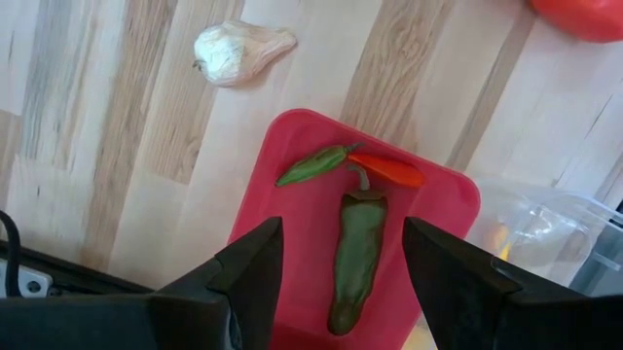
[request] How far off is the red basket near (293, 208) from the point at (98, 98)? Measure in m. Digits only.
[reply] 0.165
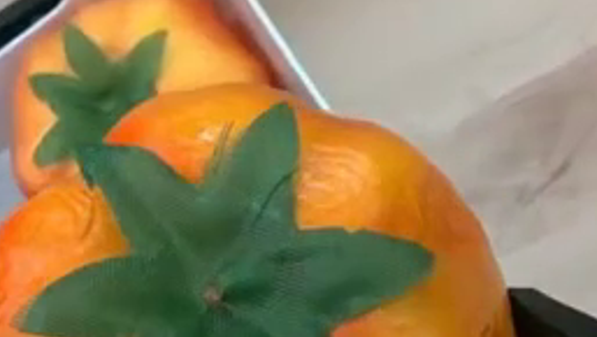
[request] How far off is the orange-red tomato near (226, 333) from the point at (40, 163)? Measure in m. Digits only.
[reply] 0.131
